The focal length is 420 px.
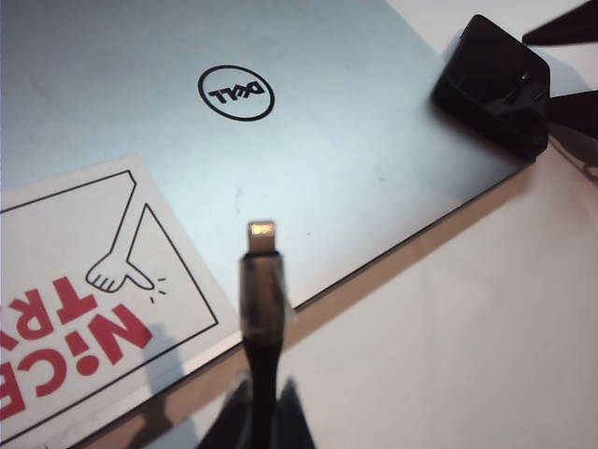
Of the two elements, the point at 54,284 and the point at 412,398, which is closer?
the point at 54,284

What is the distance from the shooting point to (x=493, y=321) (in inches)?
8.88

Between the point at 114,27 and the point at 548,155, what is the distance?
0.994 feet

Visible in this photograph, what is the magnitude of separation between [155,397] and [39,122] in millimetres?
125

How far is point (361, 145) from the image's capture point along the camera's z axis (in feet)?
0.77

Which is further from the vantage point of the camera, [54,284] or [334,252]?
[334,252]

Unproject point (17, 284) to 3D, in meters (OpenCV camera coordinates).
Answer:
(-0.099, 0.020, 0.146)

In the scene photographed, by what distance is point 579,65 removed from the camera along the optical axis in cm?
41.5

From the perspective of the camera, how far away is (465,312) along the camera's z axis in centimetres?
22.3

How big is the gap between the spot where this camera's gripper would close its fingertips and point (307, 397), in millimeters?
89

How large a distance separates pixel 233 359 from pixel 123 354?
0.149 feet

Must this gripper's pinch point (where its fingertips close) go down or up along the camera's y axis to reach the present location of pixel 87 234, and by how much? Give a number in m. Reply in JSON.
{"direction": "up", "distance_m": 0.035}

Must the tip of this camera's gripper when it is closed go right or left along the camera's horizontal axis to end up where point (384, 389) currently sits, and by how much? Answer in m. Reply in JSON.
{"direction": "right", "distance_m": 0.044}

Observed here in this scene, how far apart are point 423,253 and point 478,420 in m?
0.09

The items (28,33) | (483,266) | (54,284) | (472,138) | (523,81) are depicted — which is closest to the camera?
(54,284)

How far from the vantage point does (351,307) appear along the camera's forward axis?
20.5 cm

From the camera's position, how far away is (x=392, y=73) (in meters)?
0.28

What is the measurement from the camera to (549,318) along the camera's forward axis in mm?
238

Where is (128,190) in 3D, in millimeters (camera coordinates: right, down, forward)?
(-74, -15, 177)

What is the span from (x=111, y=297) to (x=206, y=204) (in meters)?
0.06

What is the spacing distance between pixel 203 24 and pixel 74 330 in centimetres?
18.4

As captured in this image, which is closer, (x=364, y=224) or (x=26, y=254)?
(x=26, y=254)

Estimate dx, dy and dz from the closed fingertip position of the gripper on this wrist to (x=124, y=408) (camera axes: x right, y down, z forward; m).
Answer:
(-0.050, 0.021, 0.043)

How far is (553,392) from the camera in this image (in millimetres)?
214

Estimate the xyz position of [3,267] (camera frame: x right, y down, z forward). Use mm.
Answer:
(-105, 15, 147)

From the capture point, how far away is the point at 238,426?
0.08m

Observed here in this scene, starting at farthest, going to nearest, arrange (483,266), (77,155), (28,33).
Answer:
(483,266)
(28,33)
(77,155)
